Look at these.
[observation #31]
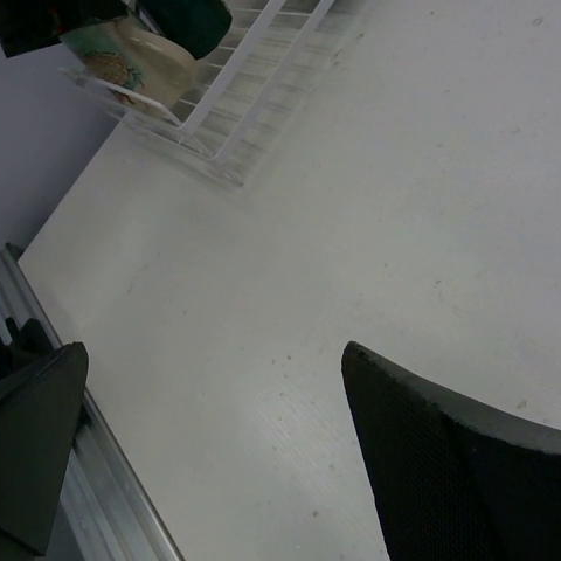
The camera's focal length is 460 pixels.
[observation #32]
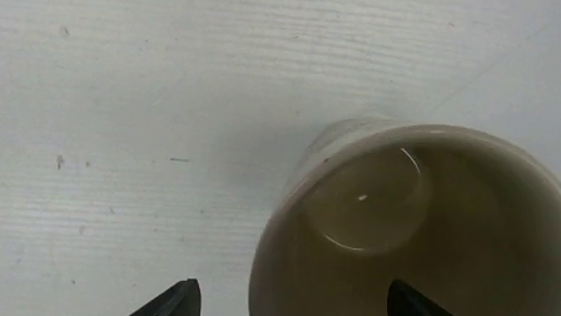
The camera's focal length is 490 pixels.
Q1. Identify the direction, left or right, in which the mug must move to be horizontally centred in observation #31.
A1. right

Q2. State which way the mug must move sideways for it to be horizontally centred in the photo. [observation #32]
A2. left

